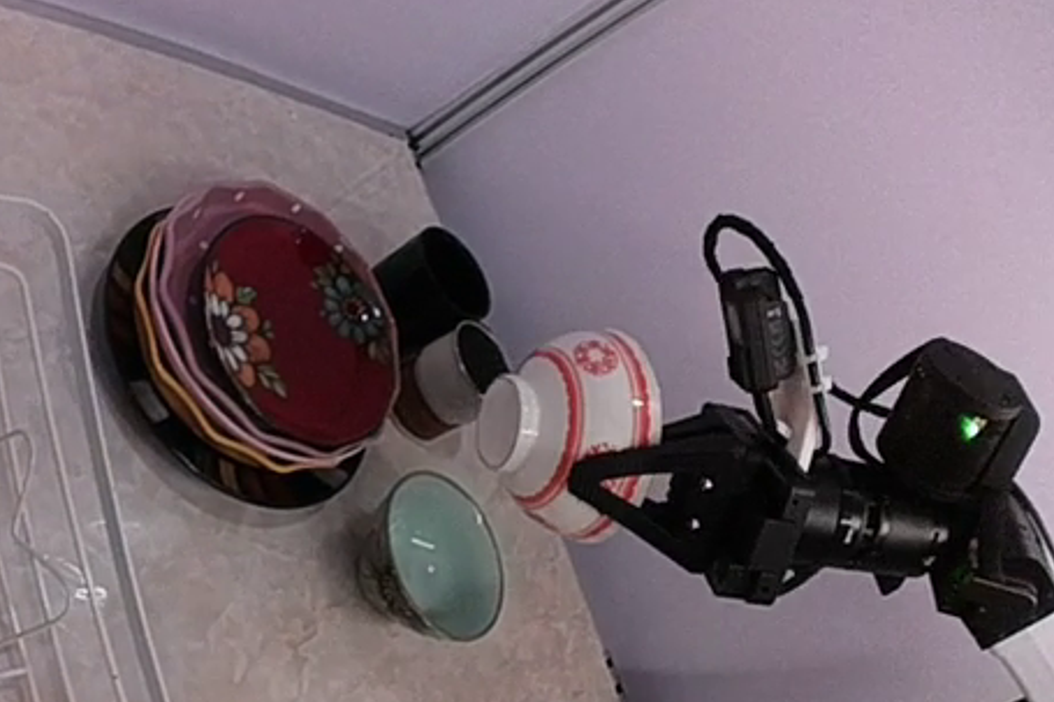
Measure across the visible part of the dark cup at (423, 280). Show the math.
Physical size: about 7.9 cm
Opposite edges: (405, 245), (450, 330)
Apparent size = sqrt((450 - 405)^2 + (330 - 245)^2) = 96 px
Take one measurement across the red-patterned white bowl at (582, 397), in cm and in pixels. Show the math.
Physical size: about 9.9 cm
Opposite edges: (526, 511), (613, 332)
Apparent size = sqrt((613 - 526)^2 + (511 - 332)^2) = 199 px
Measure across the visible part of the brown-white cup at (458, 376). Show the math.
Physical size: about 10.4 cm
Opposite edges: (396, 418), (502, 348)
Apparent size = sqrt((502 - 396)^2 + (418 - 348)^2) = 127 px
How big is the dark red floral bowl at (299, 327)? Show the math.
Physical size: about 15.8 cm
Opposite edges: (245, 219), (356, 441)
Apparent size = sqrt((356 - 245)^2 + (441 - 219)^2) = 248 px
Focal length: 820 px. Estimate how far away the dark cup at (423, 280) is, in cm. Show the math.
Depth = focal length * physical size / apparent size = 820 * 7.9 / 96 = 67.5 cm
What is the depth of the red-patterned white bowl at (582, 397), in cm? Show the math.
Depth = focal length * physical size / apparent size = 820 * 9.9 / 199 = 40.8 cm
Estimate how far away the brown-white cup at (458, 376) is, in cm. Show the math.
Depth = focal length * physical size / apparent size = 820 * 10.4 / 127 = 67.1 cm
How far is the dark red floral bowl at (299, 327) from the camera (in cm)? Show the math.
Depth = focal length * physical size / apparent size = 820 * 15.8 / 248 = 52.2 cm
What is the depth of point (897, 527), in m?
0.354
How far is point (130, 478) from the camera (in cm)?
45.2
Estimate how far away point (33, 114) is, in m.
0.490
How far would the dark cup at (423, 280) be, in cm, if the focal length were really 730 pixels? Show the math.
Depth = focal length * physical size / apparent size = 730 * 7.9 / 96 = 60.1 cm
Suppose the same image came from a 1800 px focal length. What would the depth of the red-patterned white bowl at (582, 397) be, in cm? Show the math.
Depth = focal length * physical size / apparent size = 1800 * 9.9 / 199 = 89.5 cm
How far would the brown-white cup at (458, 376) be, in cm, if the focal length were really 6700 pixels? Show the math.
Depth = focal length * physical size / apparent size = 6700 * 10.4 / 127 = 548.7 cm
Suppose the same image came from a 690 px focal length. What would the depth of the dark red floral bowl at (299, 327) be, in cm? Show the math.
Depth = focal length * physical size / apparent size = 690 * 15.8 / 248 = 44.0 cm
